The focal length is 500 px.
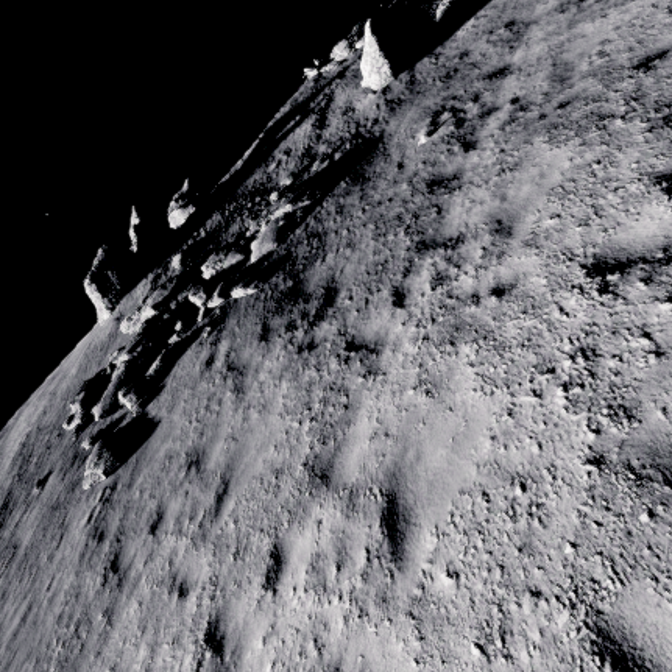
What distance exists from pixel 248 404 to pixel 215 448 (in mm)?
960

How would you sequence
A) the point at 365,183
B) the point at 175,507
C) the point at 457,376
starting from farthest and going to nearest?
the point at 365,183 > the point at 175,507 > the point at 457,376

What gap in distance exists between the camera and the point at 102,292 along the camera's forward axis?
22.2 meters

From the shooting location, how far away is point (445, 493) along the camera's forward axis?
14.5 ft

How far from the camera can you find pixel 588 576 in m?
3.01

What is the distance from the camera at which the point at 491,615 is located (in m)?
3.36

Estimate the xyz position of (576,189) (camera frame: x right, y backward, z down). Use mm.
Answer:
(2891, -5770, -1769)

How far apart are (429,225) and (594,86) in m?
3.30

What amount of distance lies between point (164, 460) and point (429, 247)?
272 inches

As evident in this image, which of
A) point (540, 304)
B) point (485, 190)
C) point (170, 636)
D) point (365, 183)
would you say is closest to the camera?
point (540, 304)

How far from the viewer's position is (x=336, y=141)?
1694cm

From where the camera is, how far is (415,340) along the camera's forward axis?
661 cm

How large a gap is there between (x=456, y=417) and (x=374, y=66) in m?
15.5

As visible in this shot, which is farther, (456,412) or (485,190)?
(485,190)

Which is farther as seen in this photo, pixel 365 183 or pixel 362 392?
pixel 365 183

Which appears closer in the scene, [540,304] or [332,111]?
[540,304]

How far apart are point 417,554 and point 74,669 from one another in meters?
6.82

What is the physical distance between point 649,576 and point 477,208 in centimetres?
598

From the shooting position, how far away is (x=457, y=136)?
34.7 feet

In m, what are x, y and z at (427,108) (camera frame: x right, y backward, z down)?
(2.57, -13.37, -6.32)

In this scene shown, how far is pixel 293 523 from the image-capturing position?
618 centimetres

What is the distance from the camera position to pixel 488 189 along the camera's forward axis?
779 centimetres

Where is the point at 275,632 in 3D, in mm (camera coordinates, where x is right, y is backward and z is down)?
(-592, -5195, 2941)
